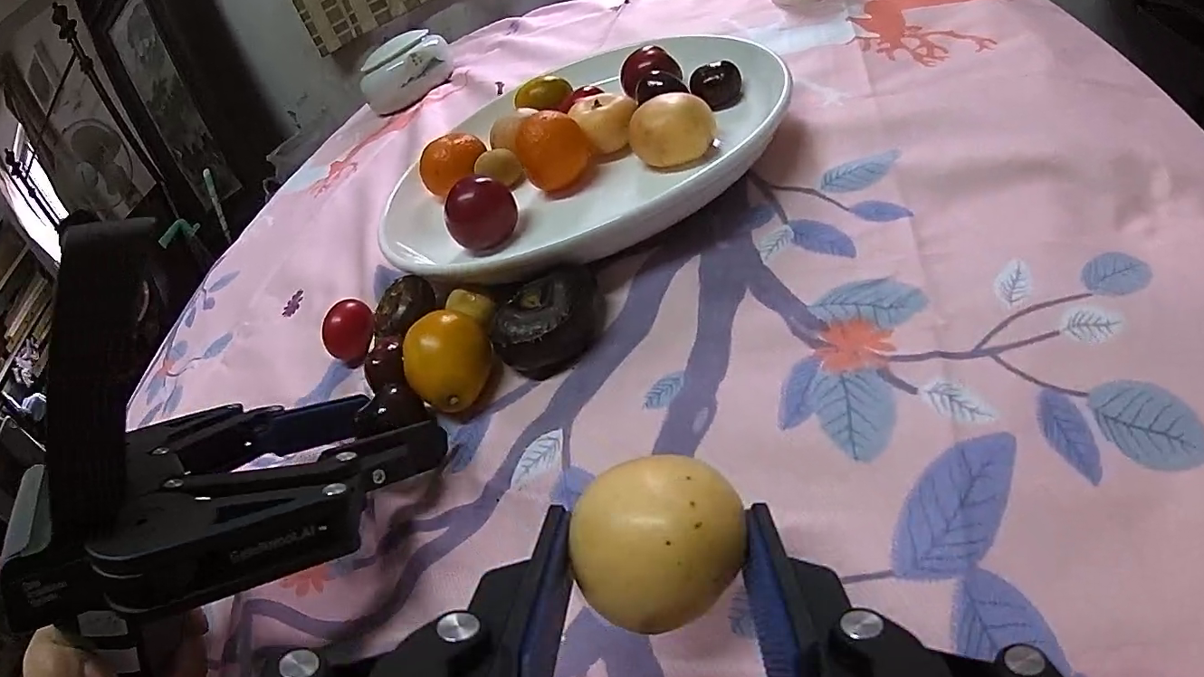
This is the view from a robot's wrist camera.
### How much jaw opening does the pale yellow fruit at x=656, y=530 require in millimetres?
36

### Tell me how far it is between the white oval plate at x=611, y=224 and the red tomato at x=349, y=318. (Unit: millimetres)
156

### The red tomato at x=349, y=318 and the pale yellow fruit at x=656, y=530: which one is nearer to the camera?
pale yellow fruit

